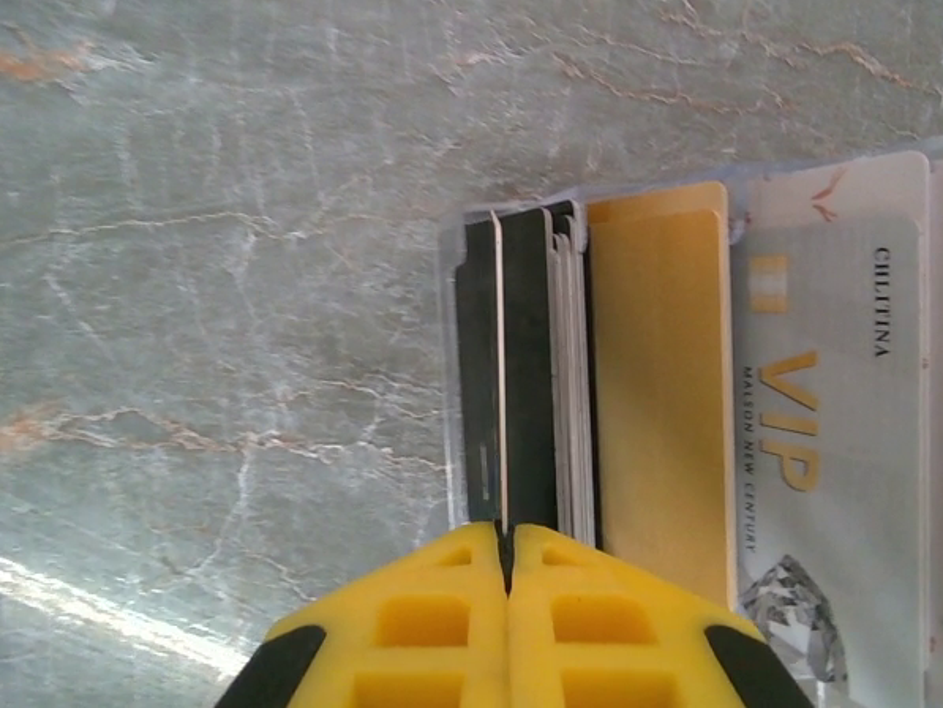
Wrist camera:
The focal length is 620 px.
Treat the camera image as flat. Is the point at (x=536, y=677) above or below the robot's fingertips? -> In the camera image, the point at (x=536, y=677) is below the robot's fingertips.
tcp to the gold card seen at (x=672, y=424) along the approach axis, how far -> I'd say 1.4 inches.
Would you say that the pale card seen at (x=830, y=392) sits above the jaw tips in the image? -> Yes.
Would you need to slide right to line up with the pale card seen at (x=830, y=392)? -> yes
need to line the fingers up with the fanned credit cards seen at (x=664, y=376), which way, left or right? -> Right, I think.
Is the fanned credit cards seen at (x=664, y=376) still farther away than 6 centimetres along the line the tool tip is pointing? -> no
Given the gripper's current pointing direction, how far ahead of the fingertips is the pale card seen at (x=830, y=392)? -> Roughly 0.9 inches ahead of the tips.
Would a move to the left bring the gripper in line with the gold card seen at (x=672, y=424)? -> no
